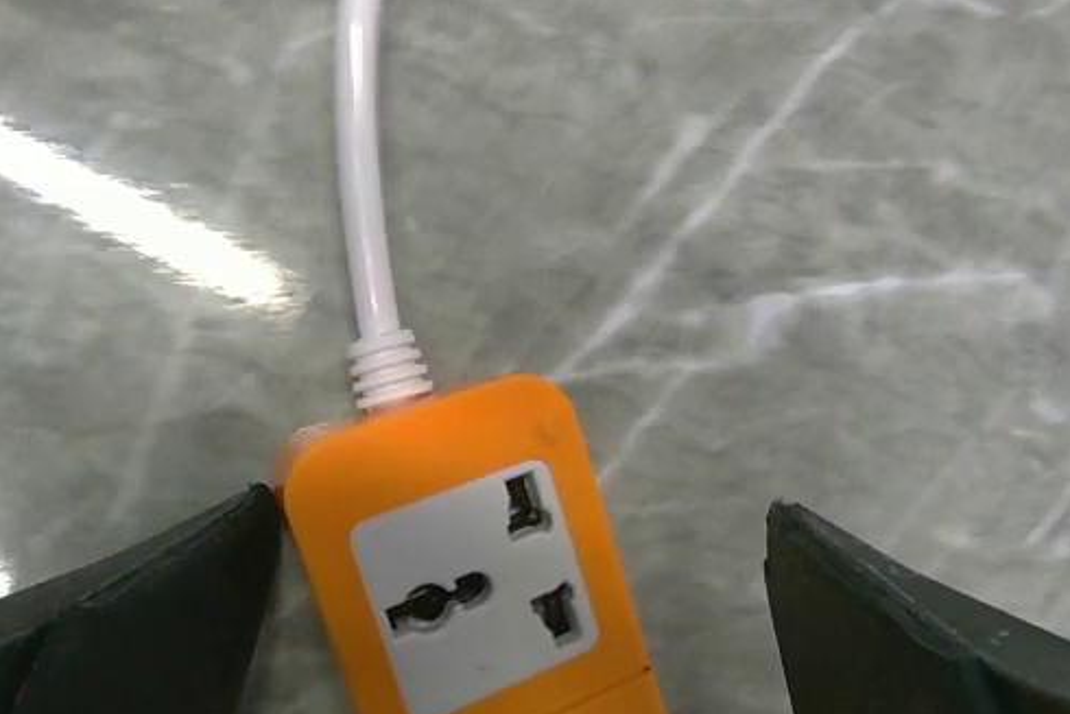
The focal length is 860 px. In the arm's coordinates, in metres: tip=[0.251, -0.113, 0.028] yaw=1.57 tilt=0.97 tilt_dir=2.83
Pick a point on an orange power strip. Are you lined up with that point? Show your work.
Orange power strip: pixel (492, 673)
Going straight down, the gripper lands at: (517, 515)
Error right in the picture ≈ -0.008 m
Error up in the picture ≈ -0.024 m
Picture right, in the arm's axes = (cos(yaw), sin(yaw)) = (cos(1.57), sin(1.57)) = (0.001, 1.000)
Picture up, in the arm's axes = (-sin(yaw), cos(yaw)) = (-1.000, 0.001)
Move = error right × picture right + error up × picture up = -0.008 × (0.001, 1.000) + (-0.024) × (-1.000, 0.001) = (0.024, -0.008) m
Target = tip + move = (0.251, -0.113) + (0.024, -0.008) = (0.275, -0.121) m
Length of the move = √(0.024² + (-0.008)²) = 0.025 m
Lined up (within 0.02 m)? 0.025 ≥ 0.02, so no
